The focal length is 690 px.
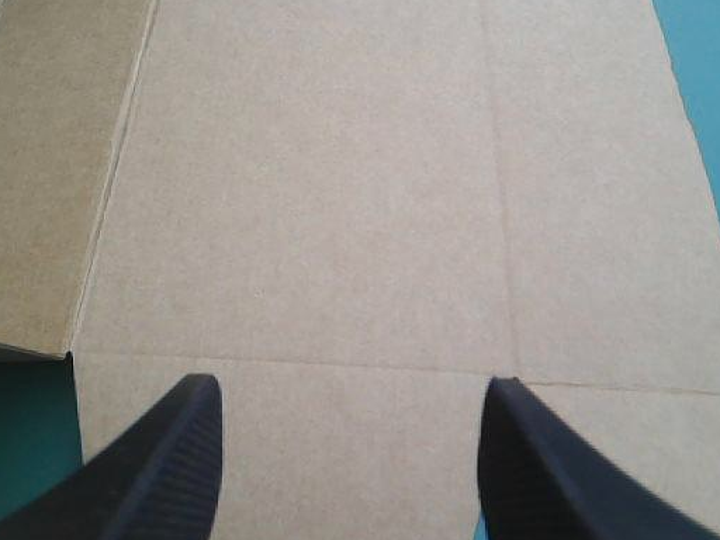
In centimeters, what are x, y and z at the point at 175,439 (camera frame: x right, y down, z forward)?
(-2.5, 2.3, 9.5)

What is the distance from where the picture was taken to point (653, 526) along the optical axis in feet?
0.26

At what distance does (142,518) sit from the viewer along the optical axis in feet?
0.27

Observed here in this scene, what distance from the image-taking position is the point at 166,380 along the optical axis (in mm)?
257

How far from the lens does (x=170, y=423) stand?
0.321 feet

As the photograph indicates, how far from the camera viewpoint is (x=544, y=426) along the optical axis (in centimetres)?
10.2

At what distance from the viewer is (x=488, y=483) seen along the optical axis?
0.12 meters

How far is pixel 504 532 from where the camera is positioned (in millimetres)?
108

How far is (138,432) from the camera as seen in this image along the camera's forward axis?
3.78 inches

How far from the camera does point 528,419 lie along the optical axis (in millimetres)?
103

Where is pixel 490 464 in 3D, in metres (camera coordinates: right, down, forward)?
(0.021, 0.032, 0.115)

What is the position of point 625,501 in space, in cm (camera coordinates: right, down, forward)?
(3.1, 2.7, 8.4)
